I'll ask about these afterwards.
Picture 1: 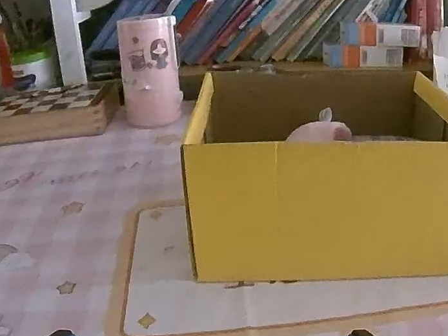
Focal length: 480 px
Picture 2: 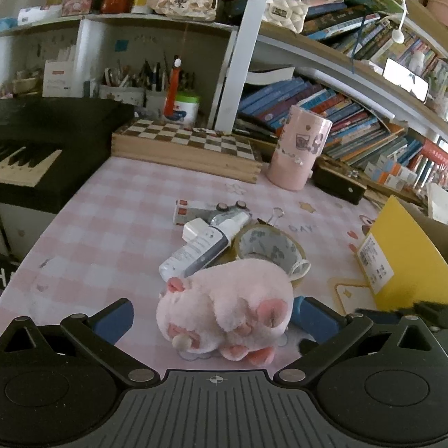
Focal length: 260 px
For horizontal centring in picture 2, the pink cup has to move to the left.
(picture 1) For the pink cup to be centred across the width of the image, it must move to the right.
